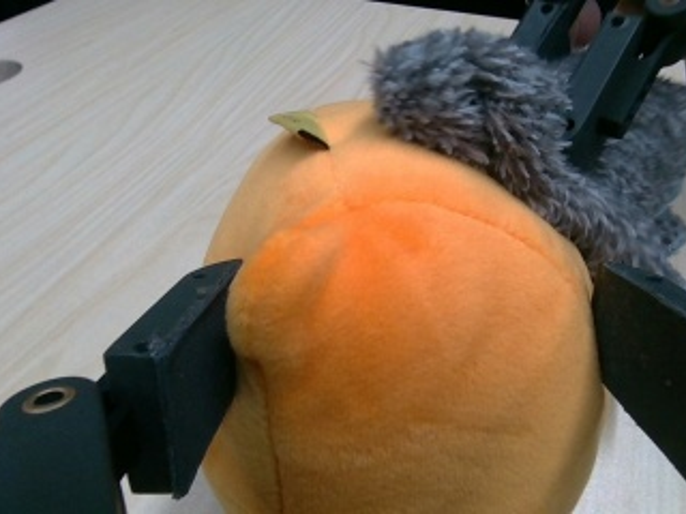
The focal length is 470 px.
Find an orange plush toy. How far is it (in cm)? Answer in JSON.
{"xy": [416, 407], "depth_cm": 7.1}
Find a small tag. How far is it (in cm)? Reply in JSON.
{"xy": [299, 123], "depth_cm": 9.0}
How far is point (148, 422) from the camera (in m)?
0.063
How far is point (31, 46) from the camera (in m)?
0.401
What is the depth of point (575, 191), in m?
0.107
